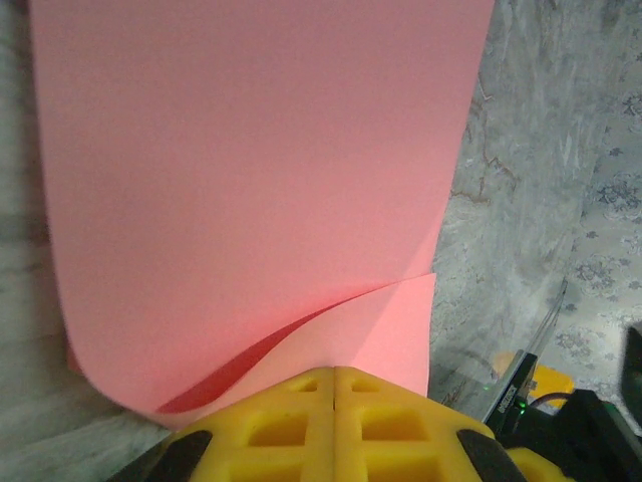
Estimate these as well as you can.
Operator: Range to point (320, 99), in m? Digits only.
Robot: 0.071
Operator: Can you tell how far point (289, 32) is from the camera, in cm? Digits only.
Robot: 6.2
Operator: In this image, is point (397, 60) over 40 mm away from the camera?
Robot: Yes.
